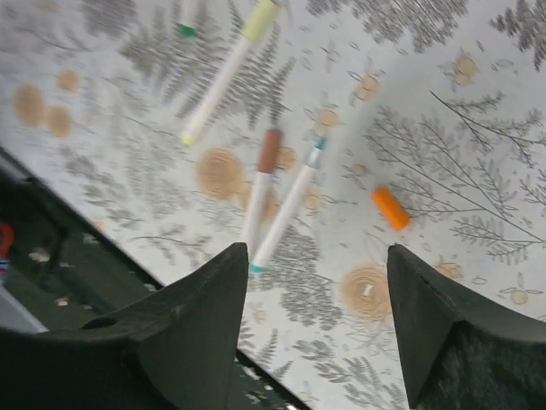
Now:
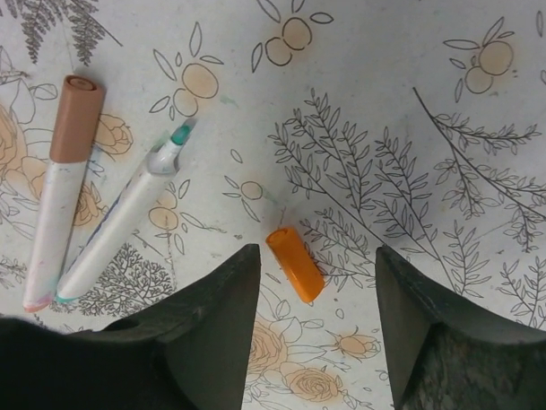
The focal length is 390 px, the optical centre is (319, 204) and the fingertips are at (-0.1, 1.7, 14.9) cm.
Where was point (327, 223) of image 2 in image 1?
[404, 180]
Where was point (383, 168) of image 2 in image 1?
[427, 137]
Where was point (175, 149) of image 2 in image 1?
[318, 151]
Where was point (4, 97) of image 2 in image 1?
[236, 152]
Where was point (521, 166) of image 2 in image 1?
[502, 115]
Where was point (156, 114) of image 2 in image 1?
[307, 140]
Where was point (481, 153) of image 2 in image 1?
[477, 114]
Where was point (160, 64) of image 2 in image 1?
[308, 114]
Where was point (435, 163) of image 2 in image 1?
[454, 127]
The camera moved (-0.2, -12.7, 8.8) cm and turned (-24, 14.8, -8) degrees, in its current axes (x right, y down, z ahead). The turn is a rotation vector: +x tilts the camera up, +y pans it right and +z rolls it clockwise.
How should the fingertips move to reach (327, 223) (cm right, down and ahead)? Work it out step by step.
Same point in image 1: (404, 180)
Lens distortion: small
Without the rotation = (404, 180) rotated by (24, -14.8, 8) degrees = (320, 10)
Shift in y = 10 − 223 = -213 px
Pixels from centre = 10 − 204 = -194 px
Depth = (focal length × move down − pixels from centre × move ahead) / shift = (390 × (-12.7) − (-194) × 8.8) / (-213) = (-4953 − (-1707.2)) / (-213) = -3245.8 / (-213) = 15.2 cm
Right of the camera = (x − centre x) × depth / focal length = (327 − 319) × 15.2 / 390 = 0.3 cm
Down from the camera = (y − centre y) × depth / focal length = (223 − 204) × 15.2 / 390 = 0.7 cm
Offset = (right, down, depth) − fingertips = (0.3, 0.7, 15.2) − (-0.1, 1.7, 14.9) = (0.4, -1.0, 0.3) cm
Between the fingers? maybe
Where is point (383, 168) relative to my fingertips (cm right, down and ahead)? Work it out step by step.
Same point in image 1: (427, 137)
Lens distortion: small
Without the rotation = (427, 137) rotated by (24, -14.8, 8) degrees = (353, -37)
Shift in y = -37 − 168 = -205 px
Pixels from centre = -37 − 204 = -241 px
Depth = (focal length × move down − pixels from centre × move ahead) / shift = (390 × (-12.7) − (-241) × 8.8) / (-205) = (-4953 − (-2120.8)) / (-205) = -2832.2 / (-205) = 13.8 cm
Right of the camera = (x − centre x) × depth / focal length = (383 − 319) × 13.8 / 390 = 2.3 cm
Down from the camera = (y − centre y) × depth / focal length = (168 − 204) × 13.8 / 390 = -1.3 cm
Offset = (right, down, depth) − fingertips = (2.3, -1.3, 13.8) − (-0.1, 1.7, 14.9) = (2.4, -3.0, -1.1) cm
Between the fingers? no
